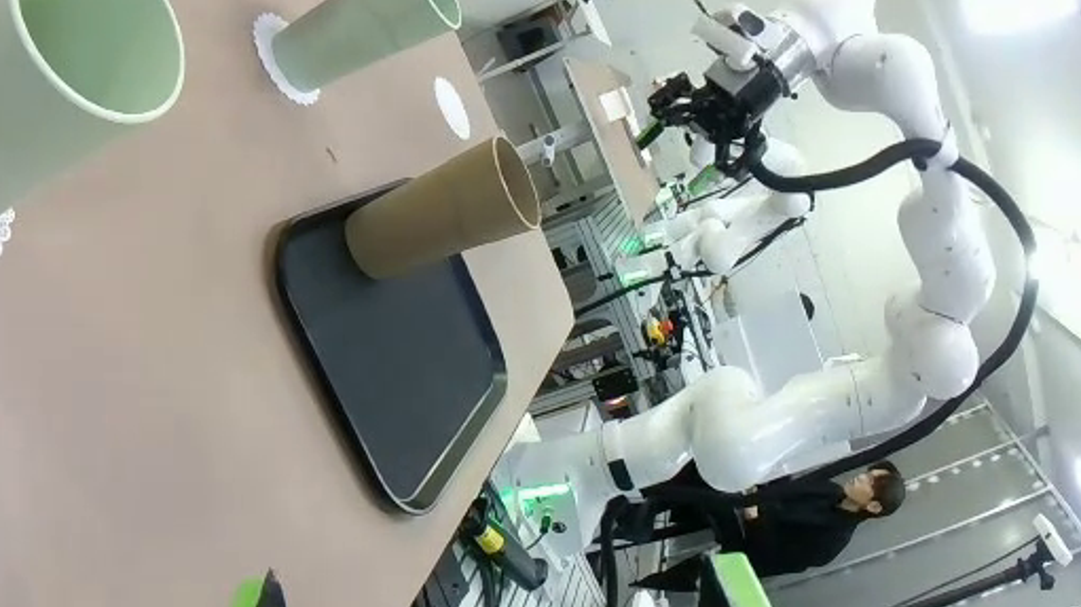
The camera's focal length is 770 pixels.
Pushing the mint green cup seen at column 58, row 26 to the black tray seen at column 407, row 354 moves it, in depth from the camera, farther
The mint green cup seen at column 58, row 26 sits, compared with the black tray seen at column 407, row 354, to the left in the photo.
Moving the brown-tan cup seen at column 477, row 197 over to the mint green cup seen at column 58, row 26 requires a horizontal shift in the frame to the left.
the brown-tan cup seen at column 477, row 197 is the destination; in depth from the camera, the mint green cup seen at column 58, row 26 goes farther
